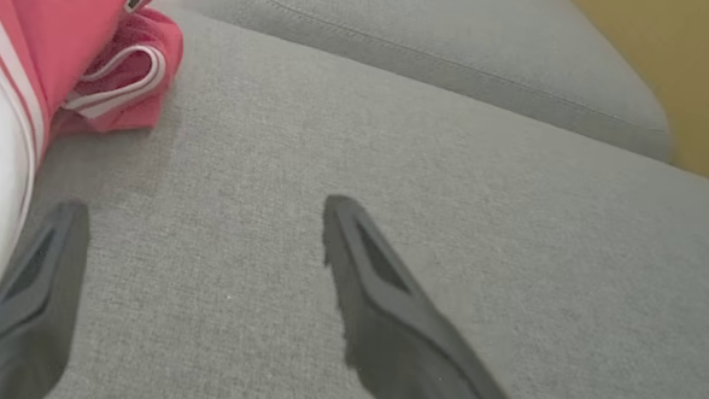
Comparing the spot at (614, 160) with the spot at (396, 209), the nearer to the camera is the spot at (396, 209).
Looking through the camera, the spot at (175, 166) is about 10.4 in away.
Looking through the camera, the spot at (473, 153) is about 15.4 in away.
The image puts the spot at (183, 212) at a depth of 9.7 in.
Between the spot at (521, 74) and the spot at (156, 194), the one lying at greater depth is the spot at (521, 74).
